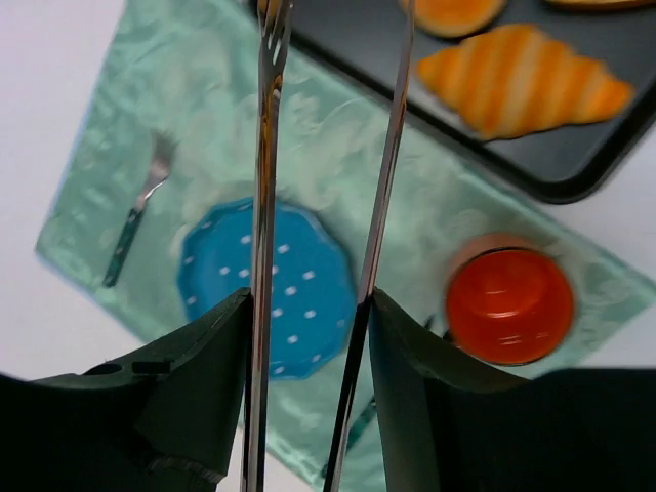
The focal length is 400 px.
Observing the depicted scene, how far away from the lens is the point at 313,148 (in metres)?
0.376

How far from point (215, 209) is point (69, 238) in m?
0.227

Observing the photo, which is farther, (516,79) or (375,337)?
(516,79)

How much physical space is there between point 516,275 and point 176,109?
0.355 metres

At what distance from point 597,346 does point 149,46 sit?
0.510 metres

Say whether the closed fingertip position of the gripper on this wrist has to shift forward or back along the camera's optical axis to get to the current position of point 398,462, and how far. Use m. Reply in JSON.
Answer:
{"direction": "back", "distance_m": 0.060}

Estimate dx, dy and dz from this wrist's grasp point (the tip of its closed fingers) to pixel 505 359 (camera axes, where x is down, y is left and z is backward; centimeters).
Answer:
(6.0, -13.4, -13.7)

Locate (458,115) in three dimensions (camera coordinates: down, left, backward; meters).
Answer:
(-0.109, -0.104, -0.320)

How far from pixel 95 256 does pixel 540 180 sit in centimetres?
48.7

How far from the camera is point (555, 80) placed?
279mm

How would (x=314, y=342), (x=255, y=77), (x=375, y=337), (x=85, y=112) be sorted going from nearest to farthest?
(x=375, y=337) < (x=255, y=77) < (x=314, y=342) < (x=85, y=112)

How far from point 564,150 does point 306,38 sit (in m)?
0.238

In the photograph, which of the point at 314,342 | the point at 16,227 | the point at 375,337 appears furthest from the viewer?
the point at 16,227

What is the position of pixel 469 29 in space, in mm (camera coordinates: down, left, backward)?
(-169, -108, -302)

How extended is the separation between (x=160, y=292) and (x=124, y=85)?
22.9cm

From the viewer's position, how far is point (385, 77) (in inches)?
13.54

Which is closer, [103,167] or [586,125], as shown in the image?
[586,125]

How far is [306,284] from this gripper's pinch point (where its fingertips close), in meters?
0.252

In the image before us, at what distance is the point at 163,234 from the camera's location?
1.459 feet

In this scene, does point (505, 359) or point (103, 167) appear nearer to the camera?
point (505, 359)

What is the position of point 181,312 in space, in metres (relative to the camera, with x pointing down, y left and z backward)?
(0.069, 0.167, -0.458)

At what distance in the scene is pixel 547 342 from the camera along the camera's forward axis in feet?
0.918

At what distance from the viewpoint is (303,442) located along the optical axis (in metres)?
0.449

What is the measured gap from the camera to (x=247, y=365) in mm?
136

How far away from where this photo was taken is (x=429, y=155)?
0.344 m

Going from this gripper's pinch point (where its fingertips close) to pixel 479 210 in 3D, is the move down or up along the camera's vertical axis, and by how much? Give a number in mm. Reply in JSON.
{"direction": "up", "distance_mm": 52}

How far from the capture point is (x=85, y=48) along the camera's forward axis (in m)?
0.429
